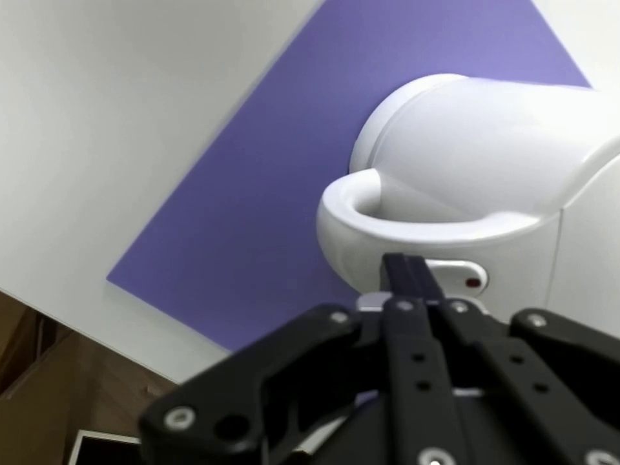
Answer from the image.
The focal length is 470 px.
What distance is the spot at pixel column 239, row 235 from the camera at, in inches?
12.9
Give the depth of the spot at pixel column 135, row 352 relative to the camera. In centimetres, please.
33.9
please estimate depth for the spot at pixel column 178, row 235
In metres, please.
0.317
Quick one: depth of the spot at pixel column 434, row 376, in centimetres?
9.1
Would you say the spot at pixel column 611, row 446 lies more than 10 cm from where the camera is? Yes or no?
no
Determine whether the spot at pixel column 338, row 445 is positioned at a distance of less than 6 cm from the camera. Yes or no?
no
